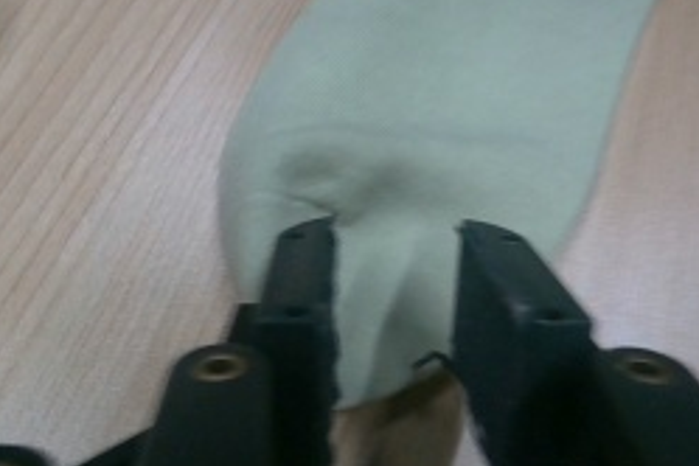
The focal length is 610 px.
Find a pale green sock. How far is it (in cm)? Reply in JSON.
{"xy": [425, 119], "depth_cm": 13.1}
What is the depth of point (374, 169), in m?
0.12
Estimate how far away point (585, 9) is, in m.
0.15
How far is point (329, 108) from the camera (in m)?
0.13
